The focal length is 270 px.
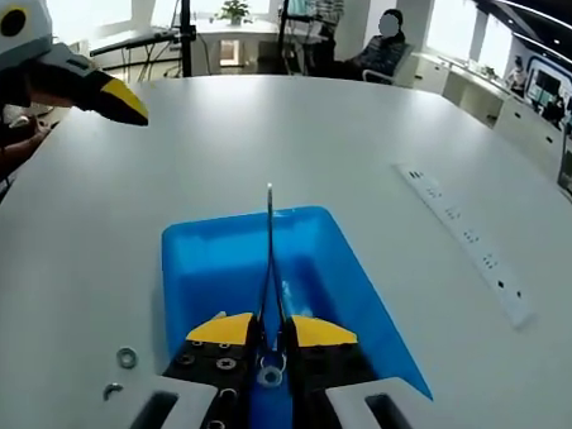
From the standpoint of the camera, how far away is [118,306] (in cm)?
16.9

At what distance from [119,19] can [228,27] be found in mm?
2415

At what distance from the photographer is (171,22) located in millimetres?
549

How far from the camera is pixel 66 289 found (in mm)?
164

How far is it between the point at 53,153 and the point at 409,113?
0.748m

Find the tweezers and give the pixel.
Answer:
(270, 253)

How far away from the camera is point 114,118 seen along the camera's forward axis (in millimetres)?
161

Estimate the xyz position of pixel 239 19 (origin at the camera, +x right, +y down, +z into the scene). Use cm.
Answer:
(-49.1, -214.6, 235.8)

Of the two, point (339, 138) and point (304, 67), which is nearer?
point (339, 138)

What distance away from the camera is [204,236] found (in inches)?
6.99

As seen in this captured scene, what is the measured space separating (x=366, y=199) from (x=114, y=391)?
0.307 meters

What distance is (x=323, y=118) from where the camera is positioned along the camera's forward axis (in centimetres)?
46.5

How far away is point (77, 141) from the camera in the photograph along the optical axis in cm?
33.0

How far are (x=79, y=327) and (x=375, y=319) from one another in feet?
0.695

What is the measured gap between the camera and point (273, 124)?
419mm

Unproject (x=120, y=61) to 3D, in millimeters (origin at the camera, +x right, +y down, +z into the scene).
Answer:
(-2625, -2409, 3153)

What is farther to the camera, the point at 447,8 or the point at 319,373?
the point at 447,8

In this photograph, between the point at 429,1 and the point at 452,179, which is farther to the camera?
the point at 429,1
